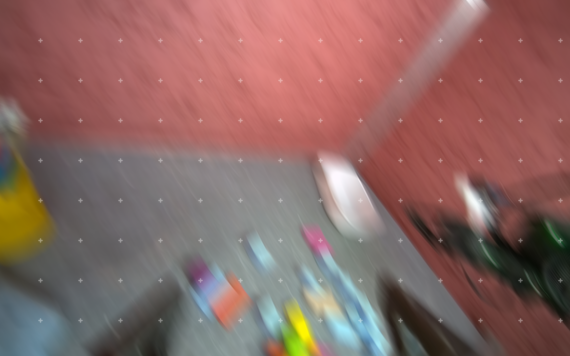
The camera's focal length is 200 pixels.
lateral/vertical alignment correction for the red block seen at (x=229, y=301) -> Left: 9.5 cm; down: 26.1 cm.
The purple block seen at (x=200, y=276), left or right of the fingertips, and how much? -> Left: 14.4 cm.
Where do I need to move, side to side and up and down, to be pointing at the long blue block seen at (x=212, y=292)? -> Left: 12.6 cm; down: 24.6 cm.
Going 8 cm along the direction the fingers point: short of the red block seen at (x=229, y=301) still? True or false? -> True.
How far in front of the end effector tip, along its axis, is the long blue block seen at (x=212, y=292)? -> 16.9 cm.
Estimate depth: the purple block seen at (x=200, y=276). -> 35.3 cm.
